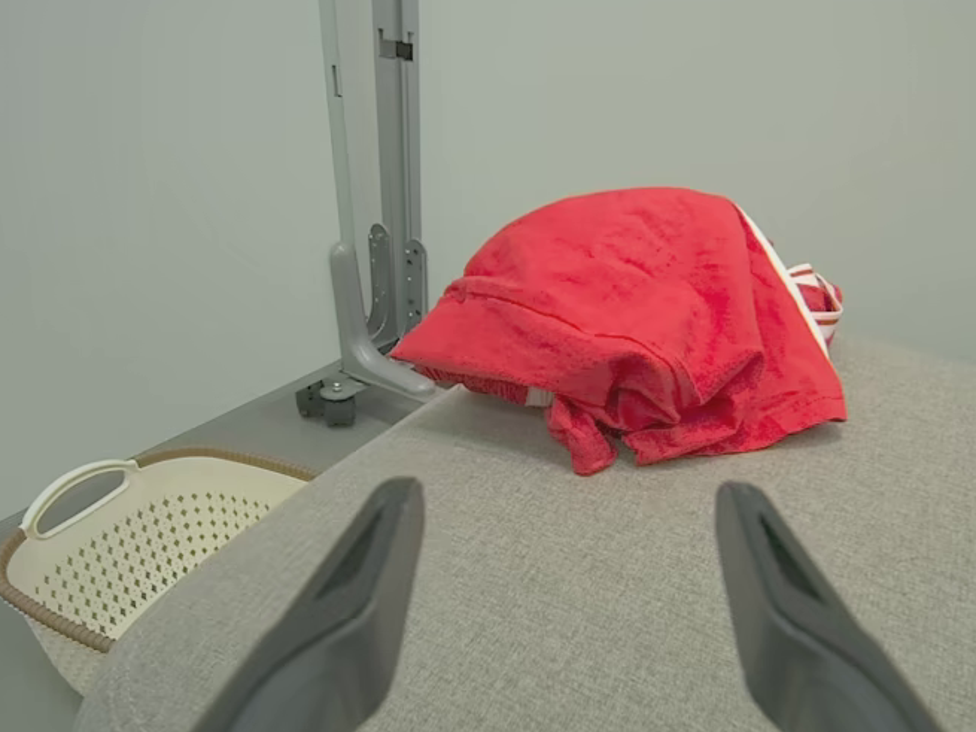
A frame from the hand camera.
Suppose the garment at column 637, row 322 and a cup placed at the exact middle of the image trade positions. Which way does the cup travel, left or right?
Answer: Right
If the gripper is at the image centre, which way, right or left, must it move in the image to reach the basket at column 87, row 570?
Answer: Left
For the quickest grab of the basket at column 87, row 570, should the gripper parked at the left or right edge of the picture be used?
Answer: Left
